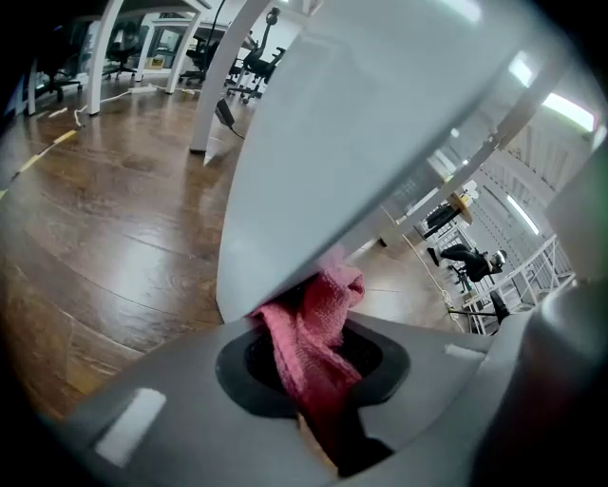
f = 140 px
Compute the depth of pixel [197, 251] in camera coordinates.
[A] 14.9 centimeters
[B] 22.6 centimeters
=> [B] 22.6 centimeters
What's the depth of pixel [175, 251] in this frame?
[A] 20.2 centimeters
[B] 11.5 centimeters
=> [A] 20.2 centimeters
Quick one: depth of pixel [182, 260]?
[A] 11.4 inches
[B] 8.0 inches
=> [B] 8.0 inches
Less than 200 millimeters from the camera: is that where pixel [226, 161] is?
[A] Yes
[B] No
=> [B] No
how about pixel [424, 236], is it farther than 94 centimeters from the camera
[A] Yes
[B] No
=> [A] Yes
